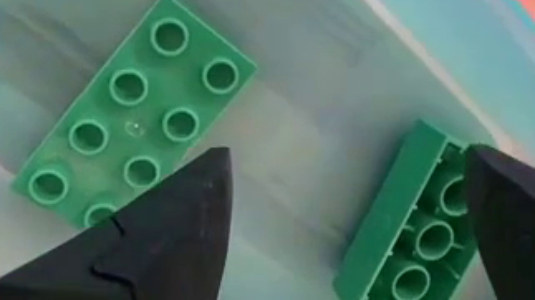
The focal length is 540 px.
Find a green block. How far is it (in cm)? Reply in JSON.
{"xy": [173, 75], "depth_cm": 14.1}
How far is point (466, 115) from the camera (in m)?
0.193
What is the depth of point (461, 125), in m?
0.193
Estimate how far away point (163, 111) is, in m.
0.143
